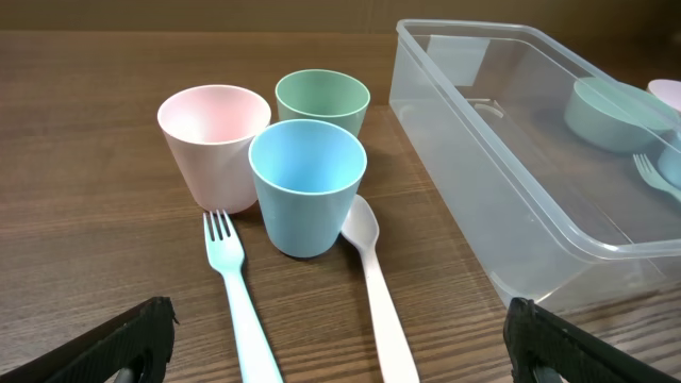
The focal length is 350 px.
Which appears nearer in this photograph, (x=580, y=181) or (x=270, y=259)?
(x=270, y=259)

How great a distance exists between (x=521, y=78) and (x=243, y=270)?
0.41 meters

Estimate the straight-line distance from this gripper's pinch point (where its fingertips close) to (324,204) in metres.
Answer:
0.12

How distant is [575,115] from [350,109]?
272 mm

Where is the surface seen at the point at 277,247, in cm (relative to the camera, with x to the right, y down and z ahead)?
(-5.1, 4.3, 27.1)

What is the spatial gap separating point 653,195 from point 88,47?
2.354ft

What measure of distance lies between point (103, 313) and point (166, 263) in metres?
0.05

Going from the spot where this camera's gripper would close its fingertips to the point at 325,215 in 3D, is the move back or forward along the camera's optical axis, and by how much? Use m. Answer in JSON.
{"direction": "forward", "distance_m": 0.125}

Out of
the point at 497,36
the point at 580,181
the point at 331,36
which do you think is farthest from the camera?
the point at 331,36

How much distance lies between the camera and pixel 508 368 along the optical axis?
227 millimetres

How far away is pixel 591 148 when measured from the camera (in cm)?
40.8

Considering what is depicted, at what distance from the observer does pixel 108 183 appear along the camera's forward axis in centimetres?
29.7

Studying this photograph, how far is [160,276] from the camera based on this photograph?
24.3cm

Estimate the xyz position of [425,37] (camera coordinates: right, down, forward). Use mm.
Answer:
(97, -179, 398)

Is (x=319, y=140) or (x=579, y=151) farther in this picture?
(x=579, y=151)

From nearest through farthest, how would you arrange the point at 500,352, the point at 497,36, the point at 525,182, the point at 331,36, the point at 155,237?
the point at 525,182
the point at 500,352
the point at 155,237
the point at 497,36
the point at 331,36

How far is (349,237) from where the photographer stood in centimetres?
27.8

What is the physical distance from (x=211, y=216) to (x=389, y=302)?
0.15 m

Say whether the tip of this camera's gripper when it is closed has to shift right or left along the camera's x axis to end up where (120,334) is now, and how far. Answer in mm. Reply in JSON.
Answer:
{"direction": "left", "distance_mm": 46}

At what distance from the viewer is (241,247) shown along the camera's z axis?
0.856ft

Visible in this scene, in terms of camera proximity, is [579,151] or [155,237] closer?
[155,237]

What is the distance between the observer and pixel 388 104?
1.463ft

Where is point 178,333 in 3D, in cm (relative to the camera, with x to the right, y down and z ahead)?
(-10.3, 8.9, 21.7)

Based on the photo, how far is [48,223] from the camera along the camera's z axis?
0.858ft

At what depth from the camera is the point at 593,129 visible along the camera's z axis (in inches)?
15.36

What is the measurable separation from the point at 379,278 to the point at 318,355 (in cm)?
6.9

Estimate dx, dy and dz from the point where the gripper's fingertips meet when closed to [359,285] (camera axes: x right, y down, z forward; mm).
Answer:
(14, 35, 161)
